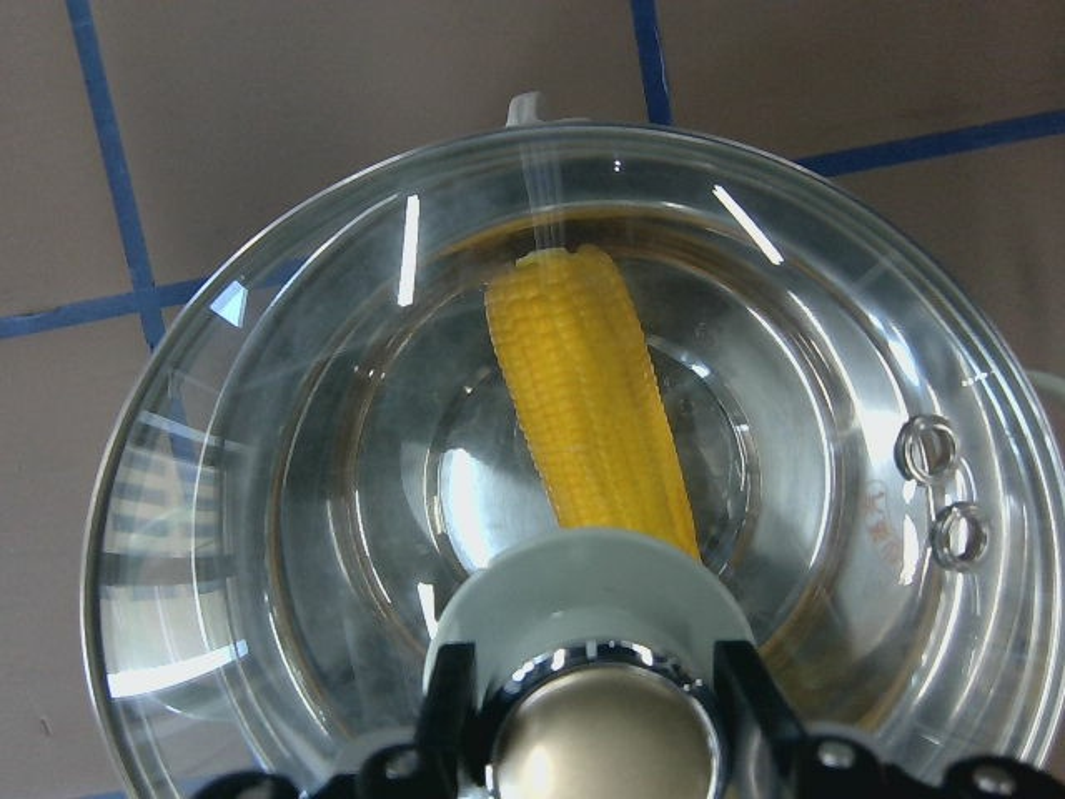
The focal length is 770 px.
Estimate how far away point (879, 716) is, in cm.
23.1
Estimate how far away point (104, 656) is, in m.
0.191
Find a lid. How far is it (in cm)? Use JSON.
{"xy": [317, 466], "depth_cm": 24.6}
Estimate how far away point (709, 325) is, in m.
0.289
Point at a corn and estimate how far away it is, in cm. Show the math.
Pixel: (568, 337)
Opposite edges: (524, 433), (657, 392)
Apparent size = √((657 − 524)² + (433 − 392)²) = 139 px
True size ≈ 4.8 cm
Distance from the camera = focal length × true size ÷ apparent size = 770 × 4.8 ÷ 139 = 26.6 cm
